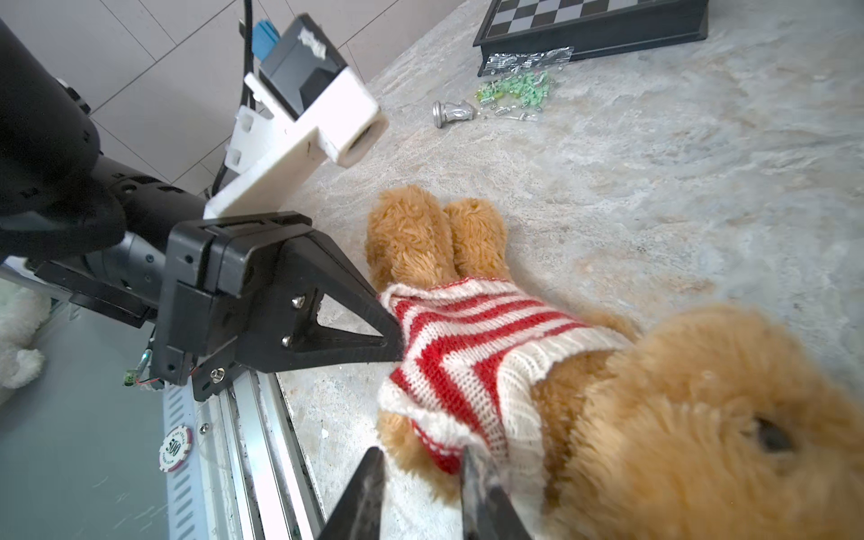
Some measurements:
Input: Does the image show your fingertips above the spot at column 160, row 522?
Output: yes
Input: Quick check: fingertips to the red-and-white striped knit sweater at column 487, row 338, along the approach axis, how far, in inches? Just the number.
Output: 2.3
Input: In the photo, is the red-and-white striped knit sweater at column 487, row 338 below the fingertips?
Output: no
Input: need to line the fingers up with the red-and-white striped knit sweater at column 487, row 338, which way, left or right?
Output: right
